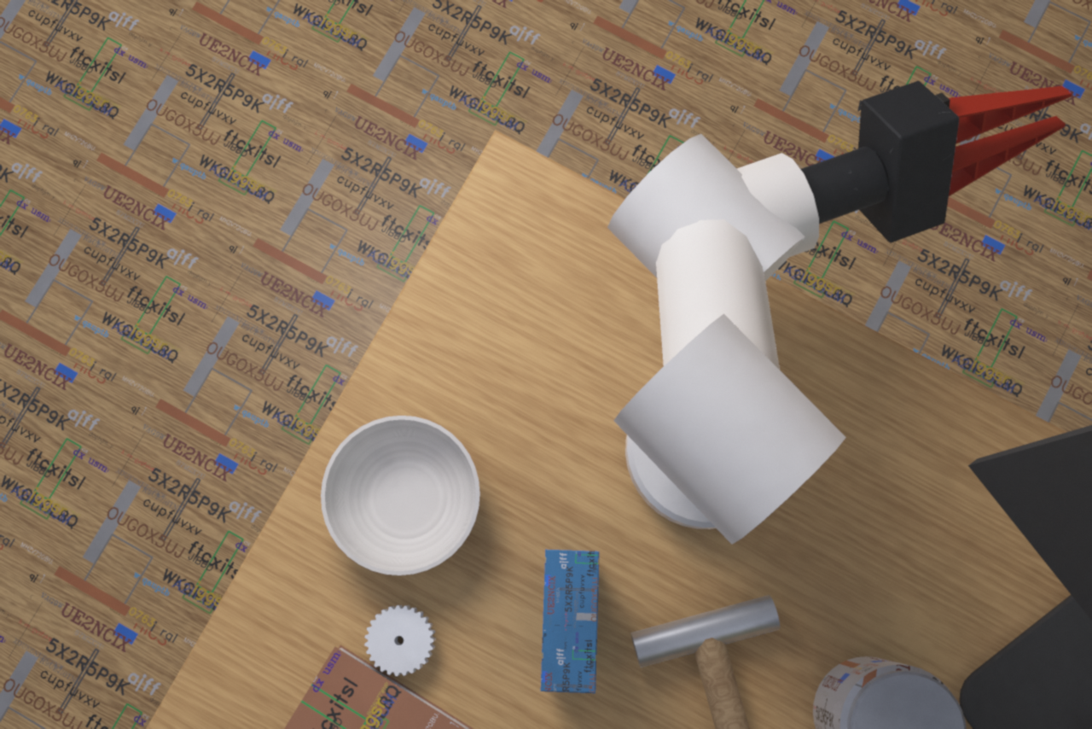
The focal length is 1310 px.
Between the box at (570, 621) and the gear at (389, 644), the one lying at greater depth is the gear.
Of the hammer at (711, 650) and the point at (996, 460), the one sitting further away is the hammer at (711, 650).
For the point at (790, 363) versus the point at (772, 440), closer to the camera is the point at (772, 440).
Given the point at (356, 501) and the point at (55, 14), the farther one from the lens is the point at (55, 14).
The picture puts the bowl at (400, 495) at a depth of 102.4 cm.
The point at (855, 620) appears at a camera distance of 100.9 cm.
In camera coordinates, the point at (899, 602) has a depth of 101.1 cm.
